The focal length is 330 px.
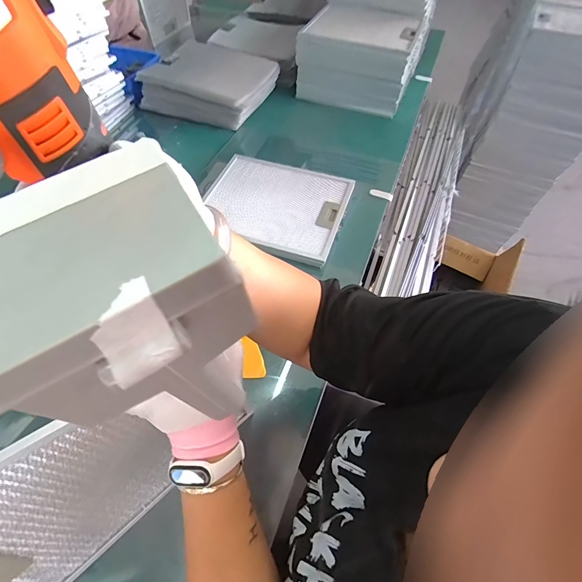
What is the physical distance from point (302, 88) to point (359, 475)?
115.6 cm

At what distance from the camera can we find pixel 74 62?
84.6 cm

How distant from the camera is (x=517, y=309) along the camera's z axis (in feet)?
0.81

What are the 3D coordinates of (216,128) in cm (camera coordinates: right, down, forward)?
(-23.5, -51.5, 104.2)

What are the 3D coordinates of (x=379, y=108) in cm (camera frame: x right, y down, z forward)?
(27.9, -57.6, 102.9)

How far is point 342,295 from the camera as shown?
0.36 metres

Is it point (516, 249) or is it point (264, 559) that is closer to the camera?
point (264, 559)

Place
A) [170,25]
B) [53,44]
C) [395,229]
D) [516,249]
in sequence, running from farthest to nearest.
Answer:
[170,25]
[516,249]
[395,229]
[53,44]

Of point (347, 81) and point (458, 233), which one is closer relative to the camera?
point (347, 81)

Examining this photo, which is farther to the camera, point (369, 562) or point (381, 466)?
point (381, 466)

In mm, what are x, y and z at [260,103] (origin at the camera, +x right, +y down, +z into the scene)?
(-94, -592, 1032)

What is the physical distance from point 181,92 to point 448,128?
97.4 centimetres

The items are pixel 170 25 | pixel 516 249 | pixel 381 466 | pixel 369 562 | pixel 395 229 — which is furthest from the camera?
pixel 170 25

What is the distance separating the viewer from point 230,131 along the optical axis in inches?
41.16

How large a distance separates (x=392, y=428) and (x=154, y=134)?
1107mm

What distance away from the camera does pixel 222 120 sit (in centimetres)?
98.8

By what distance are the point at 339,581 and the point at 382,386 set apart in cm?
15.7

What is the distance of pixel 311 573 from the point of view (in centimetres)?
27.0

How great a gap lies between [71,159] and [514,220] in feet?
5.53

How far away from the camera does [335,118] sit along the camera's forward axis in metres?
1.07

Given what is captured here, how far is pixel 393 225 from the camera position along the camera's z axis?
0.99 meters

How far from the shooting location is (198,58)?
1.07 m
